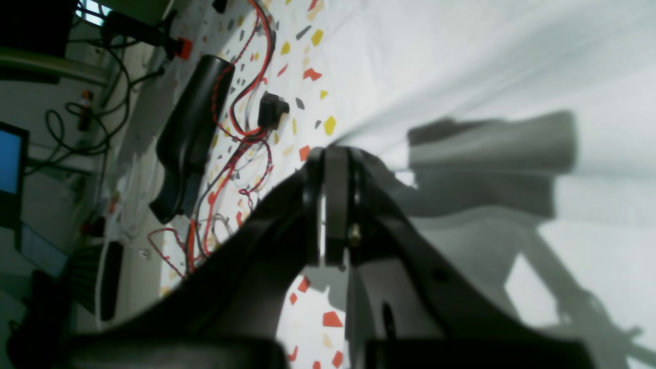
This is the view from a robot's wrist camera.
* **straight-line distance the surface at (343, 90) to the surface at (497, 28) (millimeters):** 82
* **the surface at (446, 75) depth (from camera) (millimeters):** 120
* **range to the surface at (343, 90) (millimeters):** 166
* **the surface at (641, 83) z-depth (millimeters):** 77
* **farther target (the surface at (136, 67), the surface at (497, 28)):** surface at (136, 67)
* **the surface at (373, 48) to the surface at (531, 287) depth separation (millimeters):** 64
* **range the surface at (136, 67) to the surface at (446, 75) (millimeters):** 742
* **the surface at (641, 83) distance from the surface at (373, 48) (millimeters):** 111
